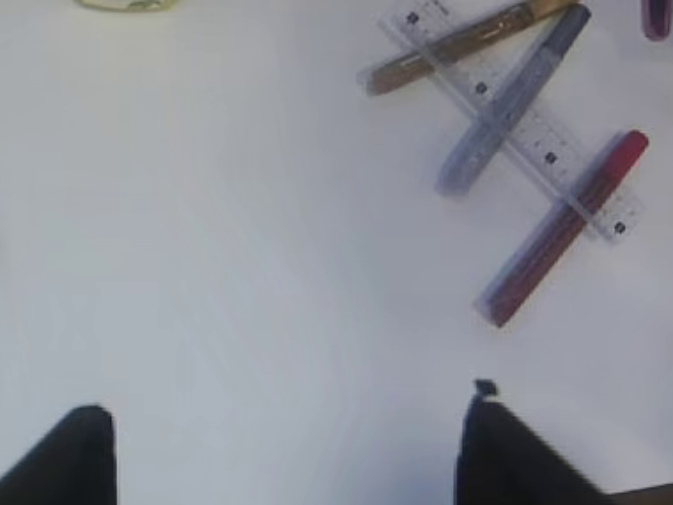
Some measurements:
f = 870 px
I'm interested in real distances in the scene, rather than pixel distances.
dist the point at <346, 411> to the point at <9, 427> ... 15.4 cm
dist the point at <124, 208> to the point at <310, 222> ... 9.0 cm
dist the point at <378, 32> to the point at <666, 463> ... 26.2 cm
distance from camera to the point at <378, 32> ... 45.2 cm
